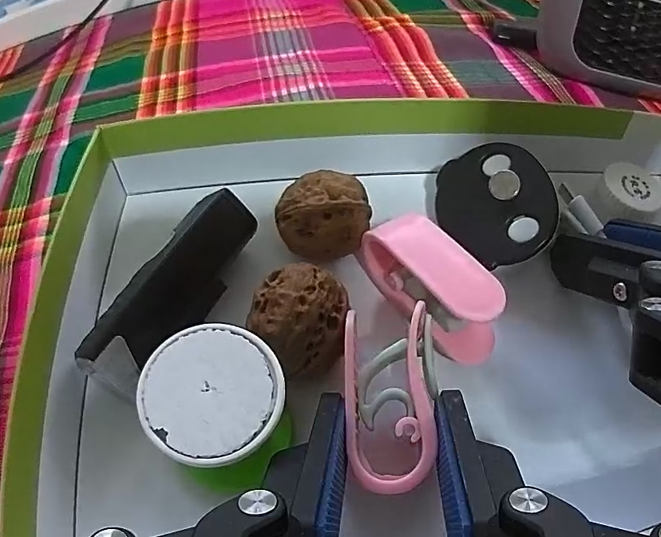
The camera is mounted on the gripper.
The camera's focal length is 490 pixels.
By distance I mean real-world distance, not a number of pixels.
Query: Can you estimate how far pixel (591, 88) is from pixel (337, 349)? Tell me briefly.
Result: roughly 213 mm
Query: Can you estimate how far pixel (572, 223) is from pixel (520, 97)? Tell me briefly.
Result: roughly 101 mm
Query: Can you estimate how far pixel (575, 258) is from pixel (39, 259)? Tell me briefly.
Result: roughly 192 mm
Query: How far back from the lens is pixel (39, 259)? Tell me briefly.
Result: Depth: 167 mm.
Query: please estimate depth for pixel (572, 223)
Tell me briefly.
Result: Somewhere near 153 mm.
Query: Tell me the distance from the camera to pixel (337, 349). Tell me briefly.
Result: Close to 127 mm.
